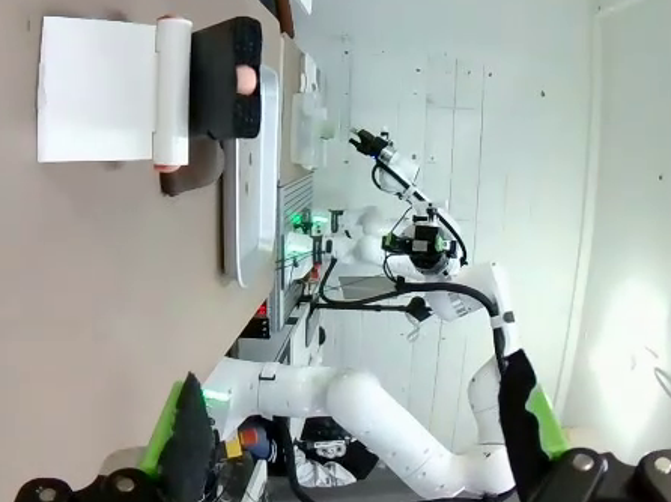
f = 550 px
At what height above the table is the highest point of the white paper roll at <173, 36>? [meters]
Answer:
0.088
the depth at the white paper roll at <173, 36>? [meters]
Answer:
0.375
